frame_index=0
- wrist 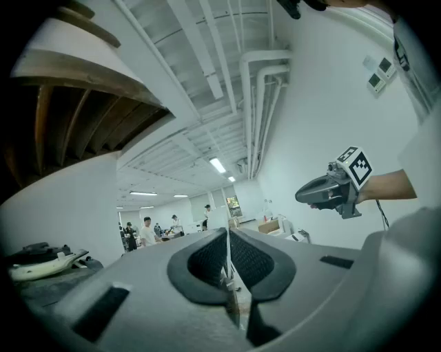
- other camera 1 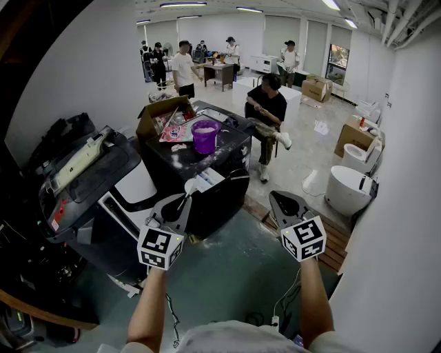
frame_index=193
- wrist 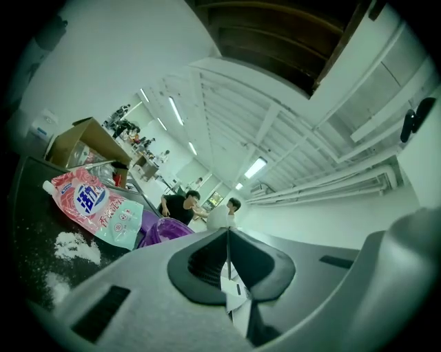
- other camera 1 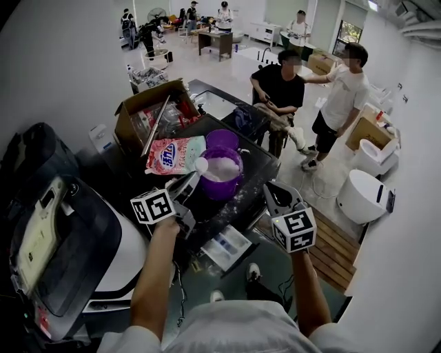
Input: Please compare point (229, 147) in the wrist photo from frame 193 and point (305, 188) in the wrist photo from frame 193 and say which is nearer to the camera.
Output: Point (305, 188) in the wrist photo from frame 193.
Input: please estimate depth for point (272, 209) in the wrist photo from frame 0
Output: 3.83 meters.
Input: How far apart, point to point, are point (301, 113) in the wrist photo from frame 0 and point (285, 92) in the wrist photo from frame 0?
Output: 0.37 meters.
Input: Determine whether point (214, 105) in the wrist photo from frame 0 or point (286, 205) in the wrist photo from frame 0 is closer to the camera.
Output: Point (214, 105) in the wrist photo from frame 0.
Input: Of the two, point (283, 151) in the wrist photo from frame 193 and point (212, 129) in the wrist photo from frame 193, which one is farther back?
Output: Point (212, 129) in the wrist photo from frame 193.
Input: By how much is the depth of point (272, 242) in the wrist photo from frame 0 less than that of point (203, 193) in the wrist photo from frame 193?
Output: 5.13 meters.
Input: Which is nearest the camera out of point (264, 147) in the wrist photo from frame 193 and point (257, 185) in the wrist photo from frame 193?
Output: Point (264, 147) in the wrist photo from frame 193.
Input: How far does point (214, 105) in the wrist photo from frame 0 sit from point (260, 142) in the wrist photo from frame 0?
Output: 1.61 meters.
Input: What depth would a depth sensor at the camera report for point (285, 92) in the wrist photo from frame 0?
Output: 1.00 meters.
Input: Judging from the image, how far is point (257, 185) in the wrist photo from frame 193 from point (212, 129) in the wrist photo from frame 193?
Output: 2.51 meters.
